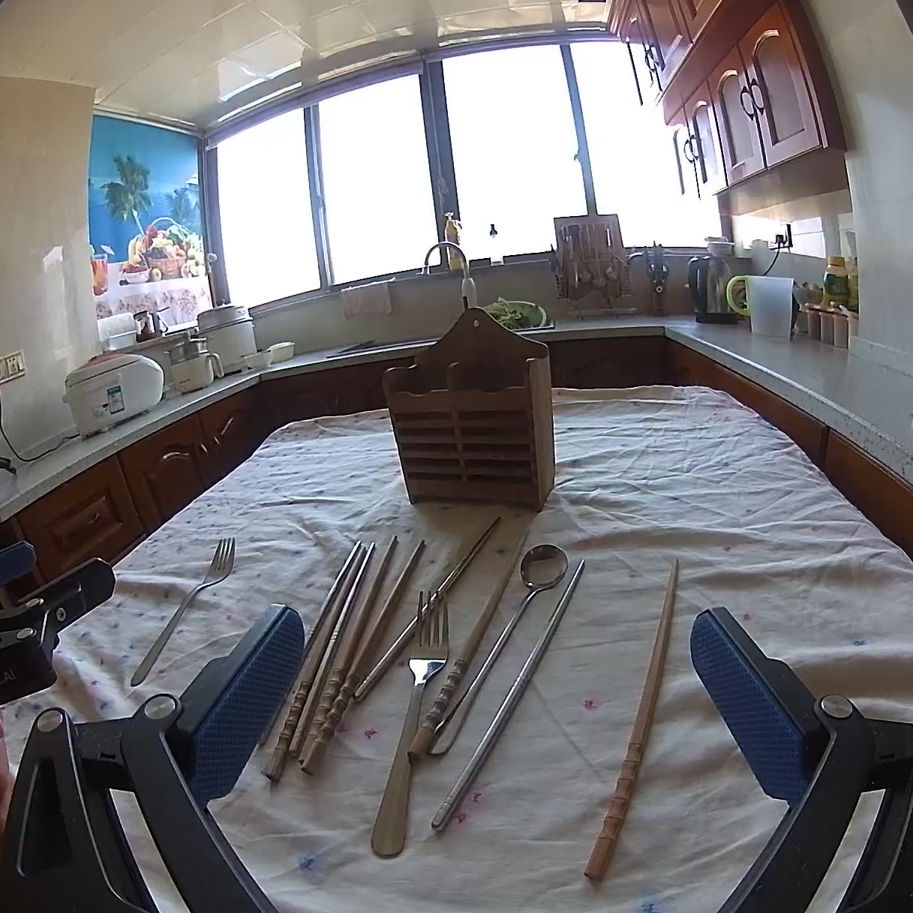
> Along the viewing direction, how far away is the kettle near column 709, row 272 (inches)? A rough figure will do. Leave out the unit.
50
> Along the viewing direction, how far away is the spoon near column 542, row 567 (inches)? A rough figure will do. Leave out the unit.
13
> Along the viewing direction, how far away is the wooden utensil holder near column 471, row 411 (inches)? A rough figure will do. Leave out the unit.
16
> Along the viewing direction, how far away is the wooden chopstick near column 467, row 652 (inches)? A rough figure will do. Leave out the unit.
10
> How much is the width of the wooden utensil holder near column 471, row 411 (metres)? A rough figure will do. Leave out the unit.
0.15
